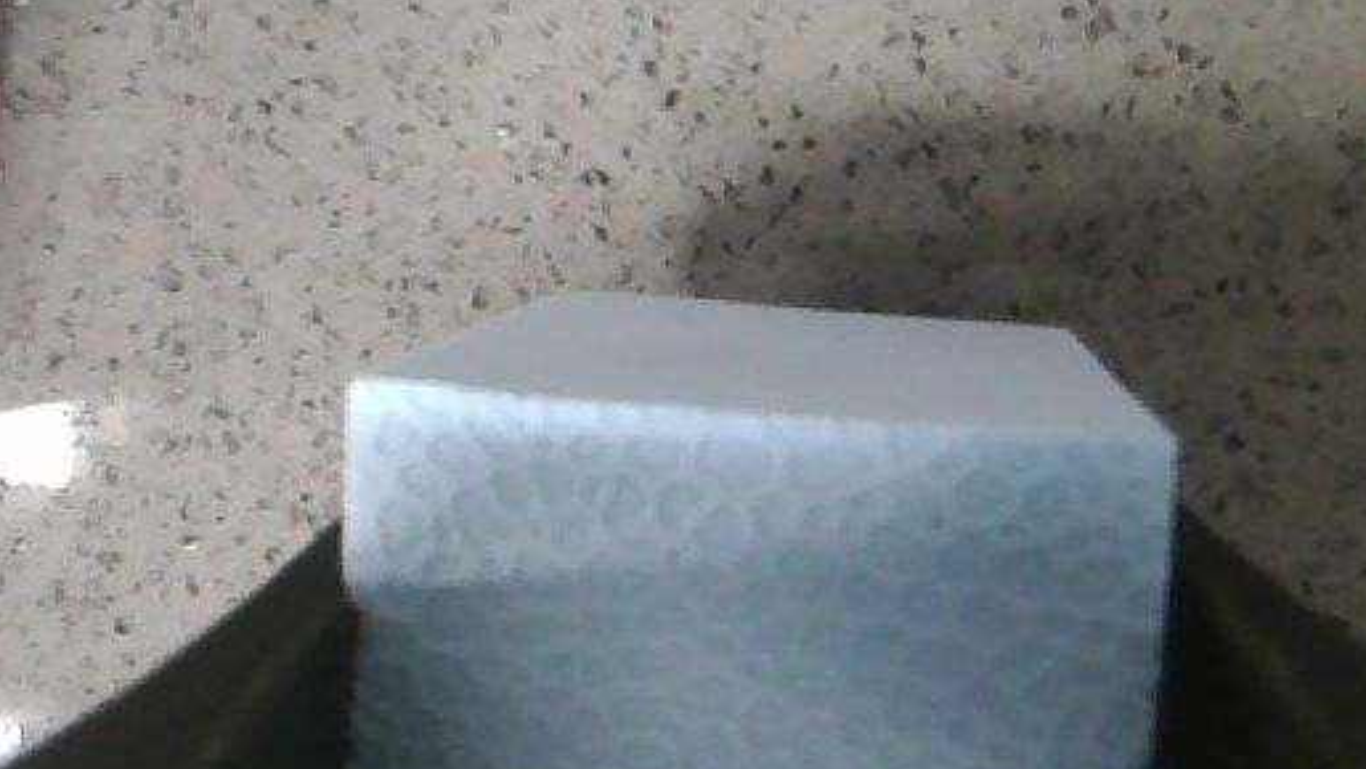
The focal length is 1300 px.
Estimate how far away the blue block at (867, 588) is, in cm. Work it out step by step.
Physical size ≈ 5.7 cm
Opposite edges: (351, 588), (1163, 588)
Size in the image = 1163 - 351 = 812 px
Depth = focal length · physical size / size in the image = 1300 · 5.7 / 812 = 9.1 cm
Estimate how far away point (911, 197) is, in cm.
16.5
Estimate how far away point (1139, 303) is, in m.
0.158
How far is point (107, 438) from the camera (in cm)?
19.7
